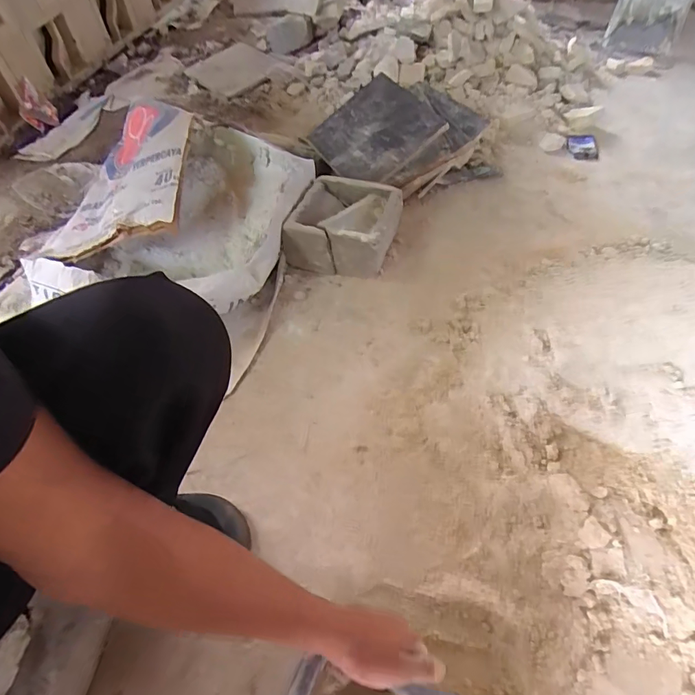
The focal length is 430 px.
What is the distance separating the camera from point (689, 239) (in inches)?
36.92

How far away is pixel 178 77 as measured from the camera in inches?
48.41

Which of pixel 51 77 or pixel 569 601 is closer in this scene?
pixel 569 601

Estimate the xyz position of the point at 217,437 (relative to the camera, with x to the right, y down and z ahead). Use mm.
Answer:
(-207, 143, 691)

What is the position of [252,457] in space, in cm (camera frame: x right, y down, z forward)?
(-14.9, 17.1, 67.9)

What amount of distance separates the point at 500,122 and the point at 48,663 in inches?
55.28

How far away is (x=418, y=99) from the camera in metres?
0.98

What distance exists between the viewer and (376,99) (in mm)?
949

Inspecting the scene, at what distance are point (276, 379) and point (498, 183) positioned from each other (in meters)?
0.76

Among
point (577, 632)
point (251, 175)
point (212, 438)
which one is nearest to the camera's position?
point (577, 632)

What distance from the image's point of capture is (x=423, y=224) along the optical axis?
934 millimetres

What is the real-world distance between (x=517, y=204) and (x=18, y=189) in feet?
3.84

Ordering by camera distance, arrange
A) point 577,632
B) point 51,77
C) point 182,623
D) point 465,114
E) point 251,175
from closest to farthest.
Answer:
point 182,623 < point 577,632 < point 251,175 < point 465,114 < point 51,77

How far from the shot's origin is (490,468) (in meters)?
0.64

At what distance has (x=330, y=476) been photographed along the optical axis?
0.66m

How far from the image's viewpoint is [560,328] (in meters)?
0.72

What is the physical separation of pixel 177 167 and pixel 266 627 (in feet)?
2.38

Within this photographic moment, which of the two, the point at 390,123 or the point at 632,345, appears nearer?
the point at 632,345

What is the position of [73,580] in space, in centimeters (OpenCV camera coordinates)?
(-16.3, 13.8, 25.8)

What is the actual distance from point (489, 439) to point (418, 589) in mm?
238

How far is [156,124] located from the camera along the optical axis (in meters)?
0.83

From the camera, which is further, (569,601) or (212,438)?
(212,438)

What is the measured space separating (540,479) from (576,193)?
808 millimetres
